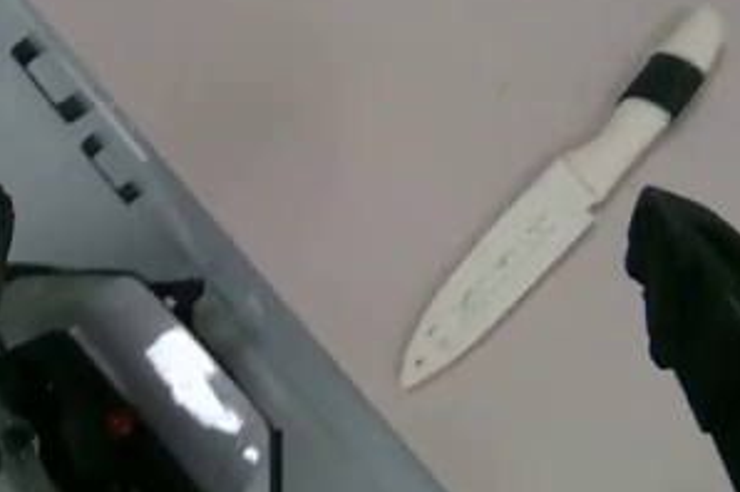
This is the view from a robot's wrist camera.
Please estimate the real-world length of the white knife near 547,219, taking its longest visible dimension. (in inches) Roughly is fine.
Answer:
8 inches
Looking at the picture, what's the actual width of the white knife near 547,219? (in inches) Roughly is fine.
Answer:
1 inch
